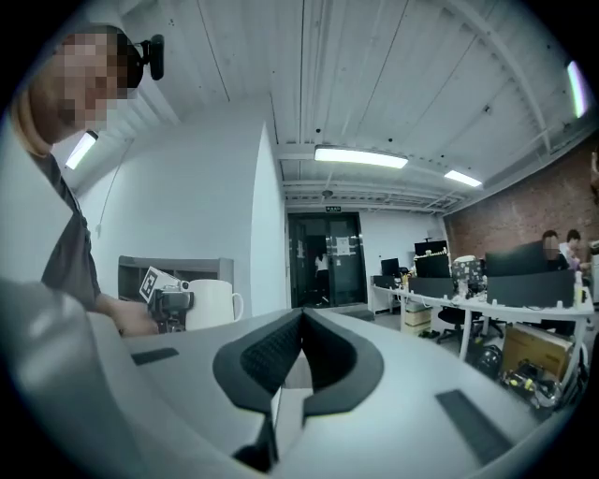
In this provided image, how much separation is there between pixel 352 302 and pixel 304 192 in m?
2.86

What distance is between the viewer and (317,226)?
3566 mm

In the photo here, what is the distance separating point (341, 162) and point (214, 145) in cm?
186.7

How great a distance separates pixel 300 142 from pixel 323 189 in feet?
3.24

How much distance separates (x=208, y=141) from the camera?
828 mm

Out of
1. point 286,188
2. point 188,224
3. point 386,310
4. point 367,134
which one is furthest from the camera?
point 386,310

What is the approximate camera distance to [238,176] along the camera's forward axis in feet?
2.51

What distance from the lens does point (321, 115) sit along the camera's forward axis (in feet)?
4.19

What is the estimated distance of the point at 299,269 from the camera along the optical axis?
10.988 ft

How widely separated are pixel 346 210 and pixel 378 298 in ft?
7.94

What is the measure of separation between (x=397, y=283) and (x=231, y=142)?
298.0cm

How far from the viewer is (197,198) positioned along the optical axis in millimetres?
728

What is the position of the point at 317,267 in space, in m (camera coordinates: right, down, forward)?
(0.385, 0.696, 3.371)

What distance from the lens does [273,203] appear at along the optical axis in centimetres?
138.9

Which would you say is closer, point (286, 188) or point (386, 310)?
point (286, 188)

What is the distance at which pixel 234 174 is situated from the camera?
766 millimetres

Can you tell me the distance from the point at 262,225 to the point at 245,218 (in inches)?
8.65

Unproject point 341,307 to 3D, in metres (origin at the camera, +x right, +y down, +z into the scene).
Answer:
(0.934, 1.643, 3.102)

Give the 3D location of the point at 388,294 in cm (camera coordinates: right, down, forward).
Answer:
(219.2, 140.7, 309.3)

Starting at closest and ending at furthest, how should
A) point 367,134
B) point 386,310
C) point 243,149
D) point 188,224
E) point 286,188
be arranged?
1. point 188,224
2. point 243,149
3. point 367,134
4. point 286,188
5. point 386,310

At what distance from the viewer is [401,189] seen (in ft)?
8.47

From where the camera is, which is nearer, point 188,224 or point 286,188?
point 188,224

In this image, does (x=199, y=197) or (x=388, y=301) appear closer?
(x=199, y=197)
